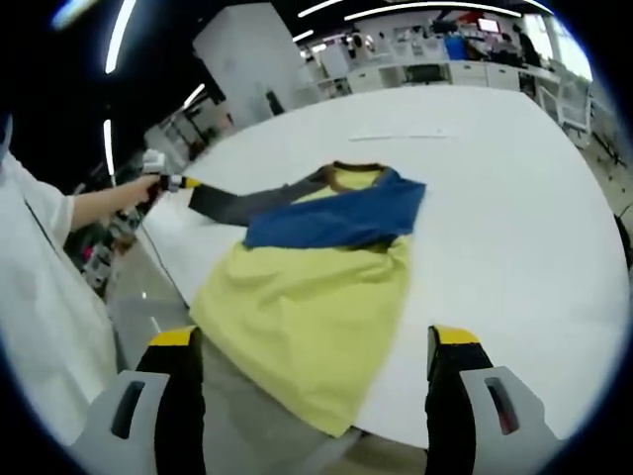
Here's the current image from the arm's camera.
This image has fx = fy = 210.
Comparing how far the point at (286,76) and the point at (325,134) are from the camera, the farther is the point at (286,76).
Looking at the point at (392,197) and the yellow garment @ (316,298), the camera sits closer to the yellow garment @ (316,298).
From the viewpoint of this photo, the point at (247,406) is 8.0in away.
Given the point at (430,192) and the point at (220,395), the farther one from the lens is the point at (430,192).
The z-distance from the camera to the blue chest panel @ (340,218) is 13.5in.
